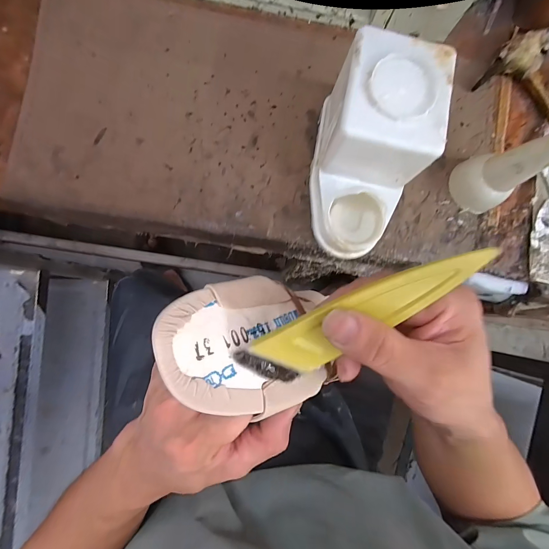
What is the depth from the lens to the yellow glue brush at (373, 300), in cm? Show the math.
Opposite edges: (257, 374), (496, 248)
True size across the line of sight ≈ 14.2 cm
Size in pixels = sqrt((496 - 257)^2 + (374 - 248)^2) = 270 px
Focal length ≈ 300 px
Depth = focal length * true size / size in pixels = 300 * 14.2 / 270 = 15.8 cm
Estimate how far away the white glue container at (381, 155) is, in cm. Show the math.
Opposite edges: (403, 34), (348, 259)
True size across the line of sight ≈ 25.2 cm
Size in pixels = sqrt((403 - 348)^2 + (259 - 34)^2) = 232 px
Depth = focal length * true size / size in pixels = 300 * 25.2 / 232 = 32.6 cm
